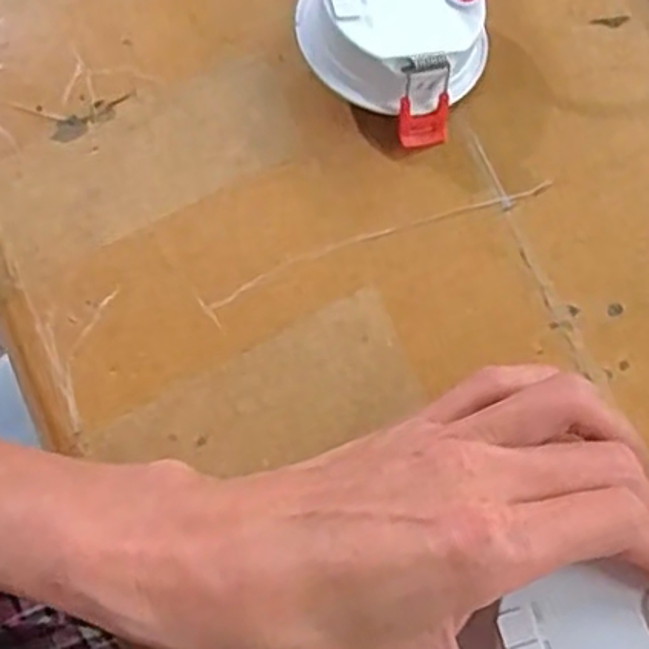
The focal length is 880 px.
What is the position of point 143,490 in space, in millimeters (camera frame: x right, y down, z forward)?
(-50, 45, 249)

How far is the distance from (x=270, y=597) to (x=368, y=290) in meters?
0.12

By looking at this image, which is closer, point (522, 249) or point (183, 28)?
point (522, 249)

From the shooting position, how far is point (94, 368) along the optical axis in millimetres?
311

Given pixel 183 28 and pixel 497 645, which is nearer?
pixel 497 645

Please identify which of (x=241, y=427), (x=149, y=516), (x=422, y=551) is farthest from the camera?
(x=241, y=427)

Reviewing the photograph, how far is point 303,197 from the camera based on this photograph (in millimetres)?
326

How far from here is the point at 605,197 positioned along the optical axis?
0.31 meters

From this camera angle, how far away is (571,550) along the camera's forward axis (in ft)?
0.72

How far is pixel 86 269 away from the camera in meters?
0.32

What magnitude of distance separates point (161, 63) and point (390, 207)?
0.11m

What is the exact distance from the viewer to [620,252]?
11.96 inches

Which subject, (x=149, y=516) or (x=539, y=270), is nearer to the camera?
(x=149, y=516)

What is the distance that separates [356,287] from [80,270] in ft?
0.33

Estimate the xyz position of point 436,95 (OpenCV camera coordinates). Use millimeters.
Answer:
(41, -84, 315)

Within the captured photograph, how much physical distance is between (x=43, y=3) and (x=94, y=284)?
4.94 inches

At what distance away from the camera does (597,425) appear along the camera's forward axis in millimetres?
249

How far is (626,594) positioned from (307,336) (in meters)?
0.13

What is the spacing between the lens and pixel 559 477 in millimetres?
235

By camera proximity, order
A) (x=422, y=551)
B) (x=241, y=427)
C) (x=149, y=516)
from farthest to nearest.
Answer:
(x=241, y=427), (x=149, y=516), (x=422, y=551)

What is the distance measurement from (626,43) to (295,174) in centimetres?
13.8

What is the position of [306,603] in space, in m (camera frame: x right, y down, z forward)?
(-0.004, 0.068, 0.221)

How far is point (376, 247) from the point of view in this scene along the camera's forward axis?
1.033 ft
